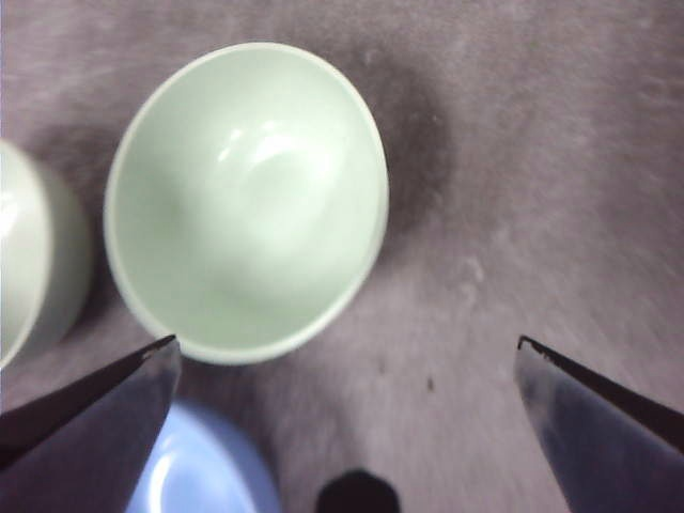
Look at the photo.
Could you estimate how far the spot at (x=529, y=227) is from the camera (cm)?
Looks like 22.2 centimeters.
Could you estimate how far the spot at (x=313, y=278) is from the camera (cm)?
Looks like 25.2 centimeters.
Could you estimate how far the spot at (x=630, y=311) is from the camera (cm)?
Looks like 20.6 centimeters.
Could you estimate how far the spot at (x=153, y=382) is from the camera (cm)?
Looks like 11.2 centimeters.
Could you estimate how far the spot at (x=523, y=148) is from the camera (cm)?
Looks like 22.6 centimeters.
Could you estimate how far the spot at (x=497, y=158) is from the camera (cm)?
Looks like 22.9 centimeters.
